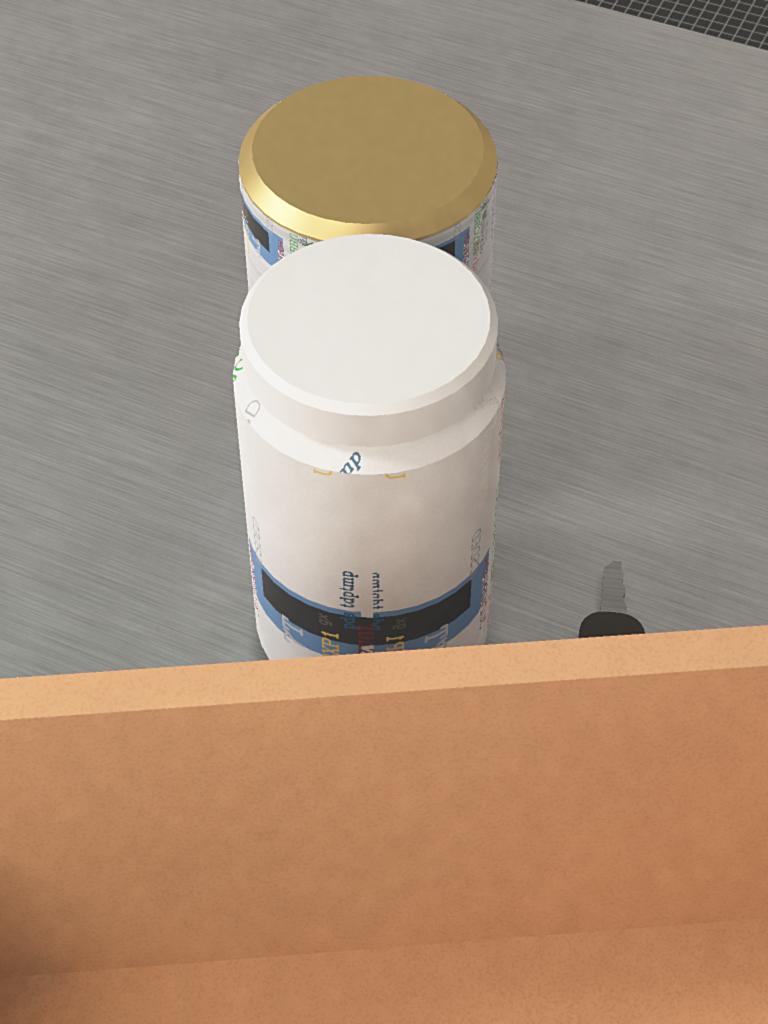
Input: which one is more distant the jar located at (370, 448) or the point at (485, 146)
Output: The point at (485, 146)
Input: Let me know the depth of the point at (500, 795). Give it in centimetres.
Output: 42.9 cm
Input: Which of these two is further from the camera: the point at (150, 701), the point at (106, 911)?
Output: The point at (106, 911)
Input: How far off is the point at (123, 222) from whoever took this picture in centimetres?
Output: 67.1 cm
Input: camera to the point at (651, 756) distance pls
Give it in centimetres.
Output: 42.1 cm
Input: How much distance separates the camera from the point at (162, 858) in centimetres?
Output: 43.8 cm
